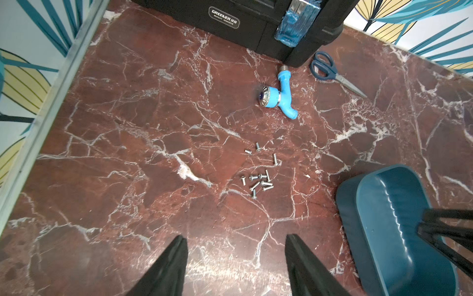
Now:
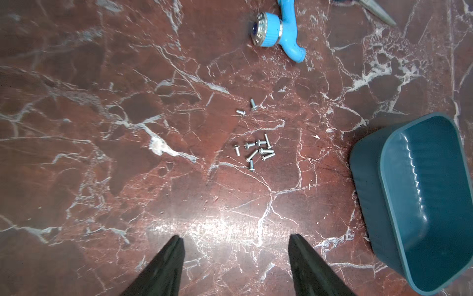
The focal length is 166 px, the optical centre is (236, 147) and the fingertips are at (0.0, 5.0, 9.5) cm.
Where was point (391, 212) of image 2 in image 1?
[369, 244]
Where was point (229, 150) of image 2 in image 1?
[237, 179]
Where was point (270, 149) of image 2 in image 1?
[269, 182]
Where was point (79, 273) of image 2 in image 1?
[106, 272]
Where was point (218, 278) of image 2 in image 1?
[219, 294]
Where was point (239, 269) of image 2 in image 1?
[238, 289]
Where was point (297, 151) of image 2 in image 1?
[291, 186]
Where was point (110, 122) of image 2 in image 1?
[152, 151]
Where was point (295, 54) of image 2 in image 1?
[290, 113]
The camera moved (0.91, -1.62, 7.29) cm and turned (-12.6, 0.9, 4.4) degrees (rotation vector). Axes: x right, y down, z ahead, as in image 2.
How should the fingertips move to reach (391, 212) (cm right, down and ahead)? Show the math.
In image 1: (369, 244)
Lens distortion: small
With the camera's turn undone = (369, 244) rotated by (12.6, -0.9, -4.4) degrees = (358, 190)
Shift in x = 358 - 391 = -33 px
Pixels from centre = 358 - 236 = 122 px
Depth = (focal length · move right - pixels from centre · move ahead) / shift = (166 · 0.91 - 122 · 7.29) / (-33) = (151.06 - 889.38) / (-33) = -738.32 / (-33) = 22.4 cm
Right of the camera ≈ 21.0 cm
Down from the camera ≈ 8.2 cm
Offset = (right, down, depth) - fingertips = (21.0, 8.2, 22.4) - (0.0, 5.0, 9.5) = (21.0, 3.2, 12.9) cm
If I closed now, would that point be between the fingertips? no
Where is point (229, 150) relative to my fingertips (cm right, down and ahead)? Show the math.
In image 1: (237, 179)
Lens distortion: small
With the camera's turn undone = (237, 179) rotated by (12.6, -0.9, -4.4) degrees = (235, 142)
Shift in y = 142 - 150 = -8 px, too small to triangulate
Estimated depth ≈ 24.9 cm
Right of the camera ≈ -1.0 cm
Down from the camera ≈ 0.3 cm
Offset = (right, down, depth) - fingertips = (-1.0, 0.3, 24.9) - (0.0, 5.0, 9.5) = (-1.0, -4.7, 15.4) cm
If I closed now, would that point be between the fingertips? no
